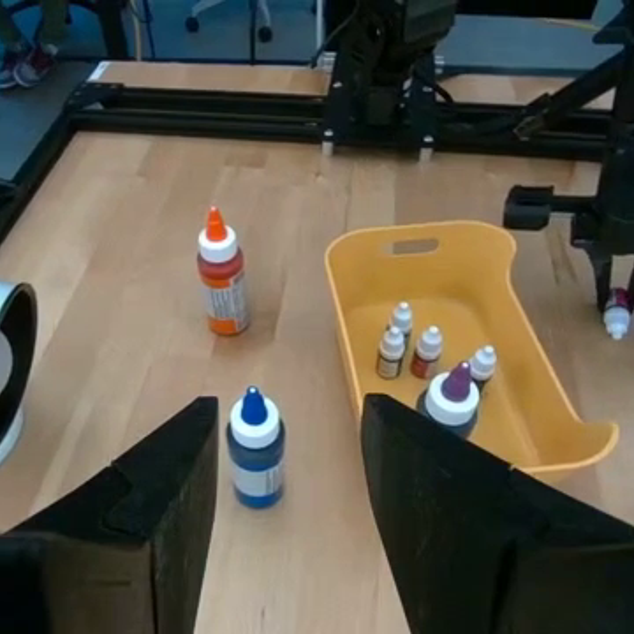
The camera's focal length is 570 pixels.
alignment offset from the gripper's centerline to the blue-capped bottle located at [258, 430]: 0 centimetres left, then 11 centimetres down
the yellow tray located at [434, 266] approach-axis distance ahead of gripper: 35 centimetres
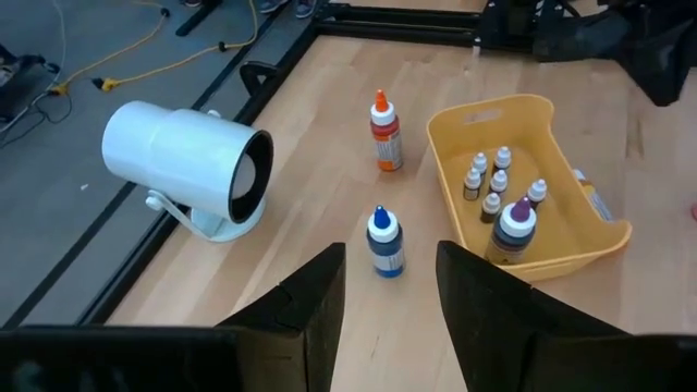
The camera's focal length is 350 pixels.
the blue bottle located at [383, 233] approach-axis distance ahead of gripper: 19 centimetres
